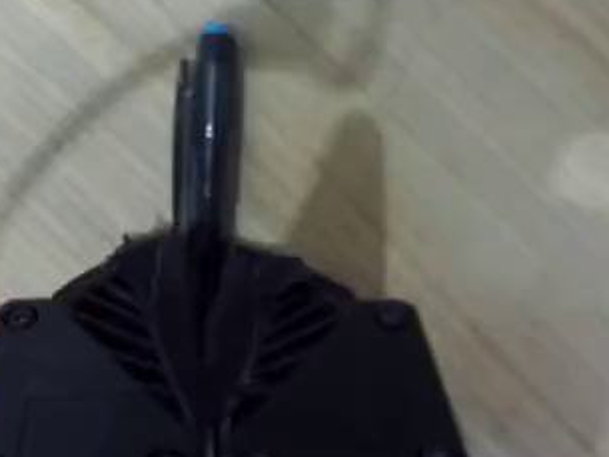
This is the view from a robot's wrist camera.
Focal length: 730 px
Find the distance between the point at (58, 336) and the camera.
Approximately 0.13 m.
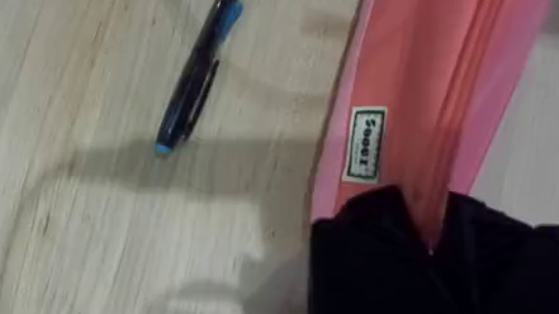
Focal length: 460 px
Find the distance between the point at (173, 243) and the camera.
Approximately 0.25 m.
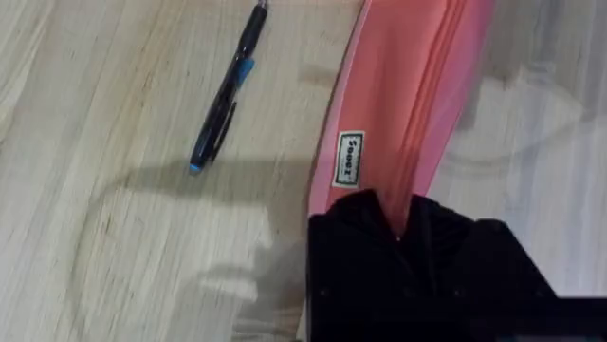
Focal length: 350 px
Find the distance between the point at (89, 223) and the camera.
Approximately 0.24 m.
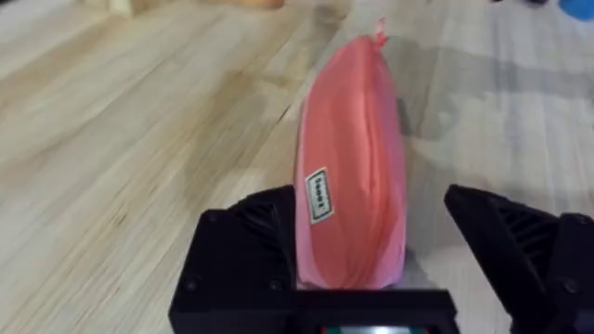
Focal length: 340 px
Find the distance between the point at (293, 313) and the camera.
Approximately 0.09 m.
